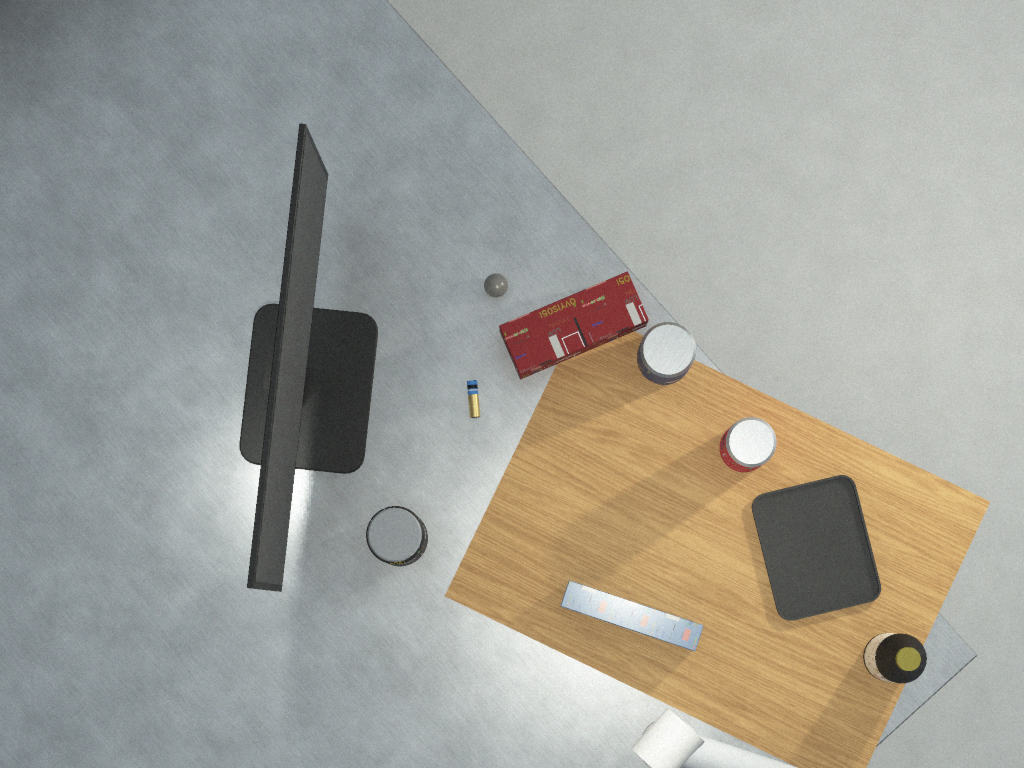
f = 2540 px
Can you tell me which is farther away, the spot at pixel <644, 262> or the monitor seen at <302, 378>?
the spot at pixel <644, 262>

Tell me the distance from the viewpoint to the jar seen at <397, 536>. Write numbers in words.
three hundred twenty-seven centimetres

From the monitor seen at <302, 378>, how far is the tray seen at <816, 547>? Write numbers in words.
seventy-three centimetres

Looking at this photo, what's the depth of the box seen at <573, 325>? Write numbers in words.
three hundred thirty-seven centimetres

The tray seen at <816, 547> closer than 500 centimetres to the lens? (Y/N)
Y

